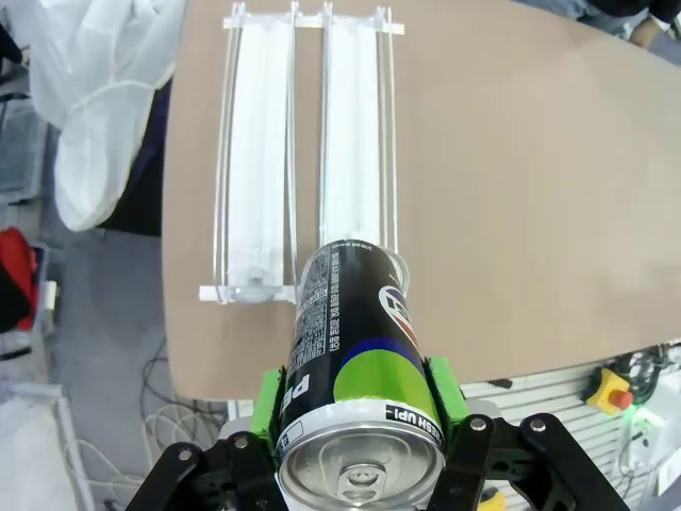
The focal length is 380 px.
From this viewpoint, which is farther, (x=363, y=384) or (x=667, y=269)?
(x=667, y=269)

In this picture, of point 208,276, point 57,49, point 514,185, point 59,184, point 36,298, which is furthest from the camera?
point 36,298

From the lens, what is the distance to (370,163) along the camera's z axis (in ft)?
1.491

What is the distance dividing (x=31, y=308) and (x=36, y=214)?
414 mm

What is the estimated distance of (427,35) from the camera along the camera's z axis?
466mm

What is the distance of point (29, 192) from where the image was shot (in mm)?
1072

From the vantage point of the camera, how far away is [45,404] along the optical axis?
1.178 meters

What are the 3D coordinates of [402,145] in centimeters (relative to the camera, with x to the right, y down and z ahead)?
(6.9, -16.5, 46.5)

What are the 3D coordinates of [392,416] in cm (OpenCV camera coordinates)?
(1.2, 3.9, 10.1)

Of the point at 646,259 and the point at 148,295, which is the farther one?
the point at 148,295

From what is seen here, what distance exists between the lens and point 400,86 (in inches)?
18.22

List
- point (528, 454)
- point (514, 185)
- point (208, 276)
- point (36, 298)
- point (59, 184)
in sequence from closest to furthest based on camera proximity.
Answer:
point (528, 454) < point (208, 276) < point (514, 185) < point (59, 184) < point (36, 298)

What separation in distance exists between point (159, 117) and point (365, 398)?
36.61 inches

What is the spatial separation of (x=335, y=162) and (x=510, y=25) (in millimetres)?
379

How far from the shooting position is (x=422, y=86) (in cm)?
46.7

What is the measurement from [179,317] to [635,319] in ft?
2.315

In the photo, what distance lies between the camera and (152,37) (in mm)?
614

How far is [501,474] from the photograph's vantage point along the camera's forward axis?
3.79 inches

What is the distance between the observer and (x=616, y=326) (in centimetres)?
52.3

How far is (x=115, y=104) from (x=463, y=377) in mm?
917

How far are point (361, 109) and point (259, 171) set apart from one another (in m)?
0.150

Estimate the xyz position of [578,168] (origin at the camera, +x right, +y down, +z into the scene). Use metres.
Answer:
(0.353, -0.164, 0.503)

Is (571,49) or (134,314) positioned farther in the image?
(134,314)
